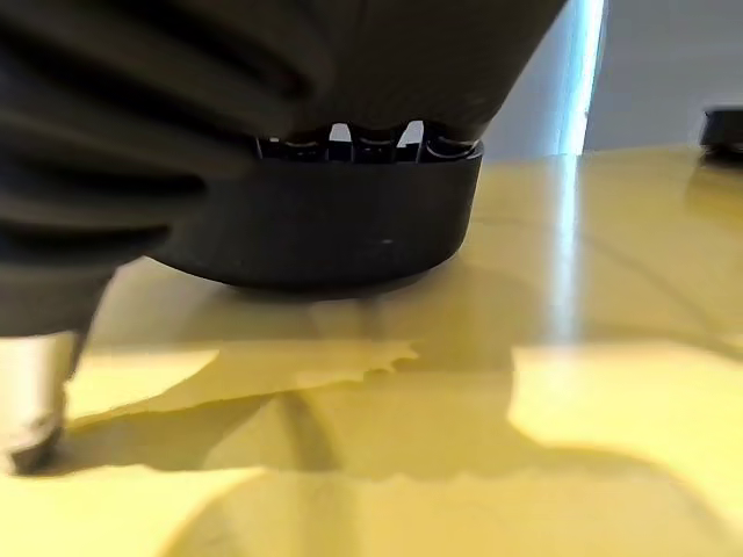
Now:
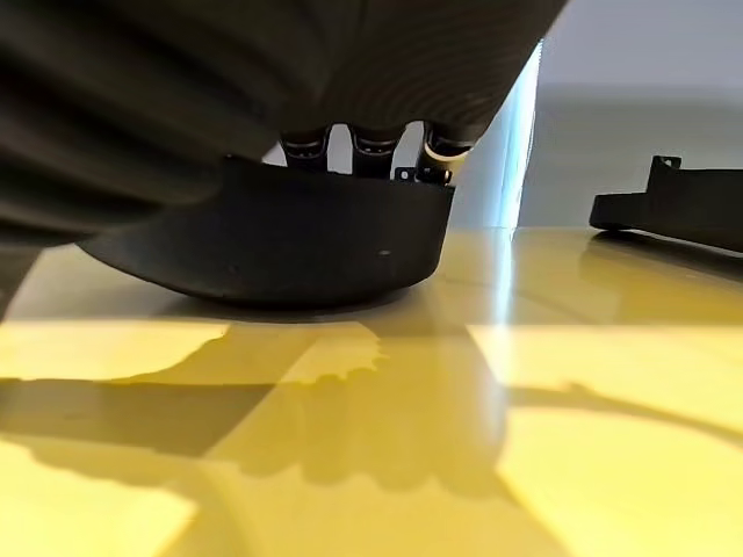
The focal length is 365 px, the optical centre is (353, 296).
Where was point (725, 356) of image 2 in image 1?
out of view
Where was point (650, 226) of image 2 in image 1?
out of view
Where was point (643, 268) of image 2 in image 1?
out of view
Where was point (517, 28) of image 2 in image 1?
on the gripper
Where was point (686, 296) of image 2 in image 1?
out of view
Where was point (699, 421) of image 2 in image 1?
out of view
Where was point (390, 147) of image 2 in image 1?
on the gripper
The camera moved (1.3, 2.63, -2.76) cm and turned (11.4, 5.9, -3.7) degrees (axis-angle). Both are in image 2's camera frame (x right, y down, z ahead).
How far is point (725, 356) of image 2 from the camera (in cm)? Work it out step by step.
In image 1: out of view, so can't triangulate
Depth by eye ≈ 10.6 cm
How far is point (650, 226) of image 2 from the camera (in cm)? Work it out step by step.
In image 1: out of view, so can't triangulate
Depth by eye ≈ 26.1 cm
